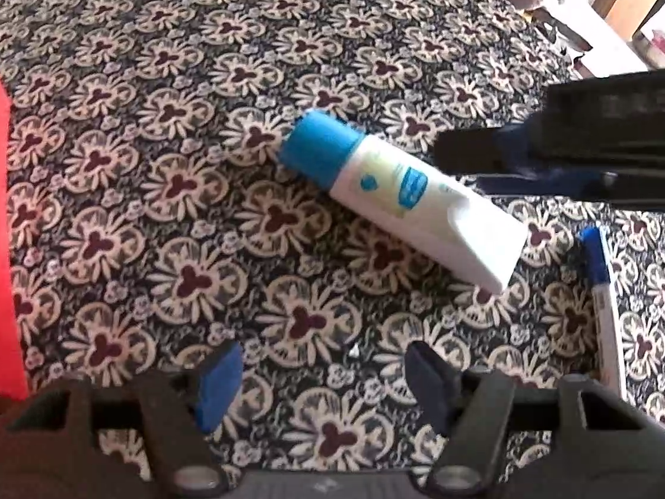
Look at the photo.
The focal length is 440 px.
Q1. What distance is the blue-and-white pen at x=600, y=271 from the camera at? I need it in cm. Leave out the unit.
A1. 19.9

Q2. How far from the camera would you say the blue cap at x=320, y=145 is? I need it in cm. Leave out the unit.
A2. 19.7

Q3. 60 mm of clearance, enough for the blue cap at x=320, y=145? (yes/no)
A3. Yes

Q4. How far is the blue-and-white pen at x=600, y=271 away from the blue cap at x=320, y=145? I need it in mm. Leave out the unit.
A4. 156

